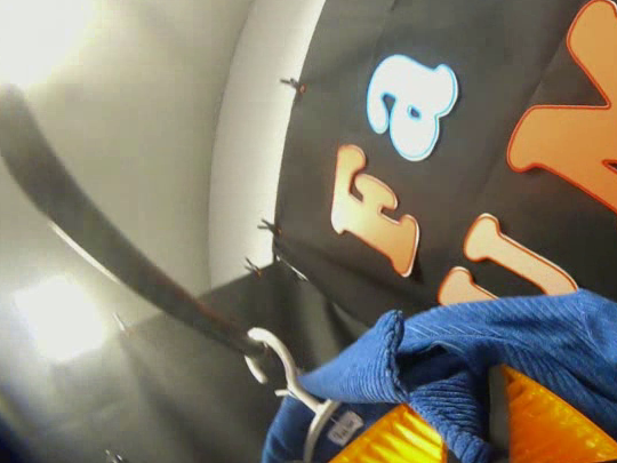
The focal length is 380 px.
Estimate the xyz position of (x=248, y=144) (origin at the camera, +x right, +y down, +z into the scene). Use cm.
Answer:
(-27.7, -40.0, 152.6)

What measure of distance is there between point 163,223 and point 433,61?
167.3 centimetres

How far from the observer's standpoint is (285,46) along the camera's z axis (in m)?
1.203

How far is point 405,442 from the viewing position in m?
0.088

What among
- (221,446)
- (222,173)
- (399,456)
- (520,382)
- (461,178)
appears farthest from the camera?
(222,173)

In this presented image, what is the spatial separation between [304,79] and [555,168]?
29.59 inches

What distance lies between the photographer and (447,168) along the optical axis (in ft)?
2.368

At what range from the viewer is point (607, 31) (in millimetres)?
374

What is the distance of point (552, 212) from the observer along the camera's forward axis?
0.578 metres

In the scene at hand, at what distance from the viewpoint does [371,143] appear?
2.854 feet

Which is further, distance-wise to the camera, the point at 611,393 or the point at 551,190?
the point at 551,190

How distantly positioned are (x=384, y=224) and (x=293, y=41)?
2.678 feet

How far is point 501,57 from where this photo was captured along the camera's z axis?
54.8 cm

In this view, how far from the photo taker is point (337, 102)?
0.919 meters

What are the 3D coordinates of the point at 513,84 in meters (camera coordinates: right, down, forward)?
(0.358, -0.318, 0.549)

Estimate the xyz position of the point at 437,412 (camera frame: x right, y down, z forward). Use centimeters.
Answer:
(3.4, 6.5, 9.8)

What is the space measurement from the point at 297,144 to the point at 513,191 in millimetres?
691

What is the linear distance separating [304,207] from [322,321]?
411 mm

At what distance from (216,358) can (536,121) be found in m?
0.818

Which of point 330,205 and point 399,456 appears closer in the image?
point 399,456

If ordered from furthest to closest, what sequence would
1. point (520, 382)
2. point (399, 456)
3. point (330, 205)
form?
point (330, 205)
point (520, 382)
point (399, 456)

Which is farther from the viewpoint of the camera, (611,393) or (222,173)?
(222,173)

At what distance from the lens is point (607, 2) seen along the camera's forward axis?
350 millimetres
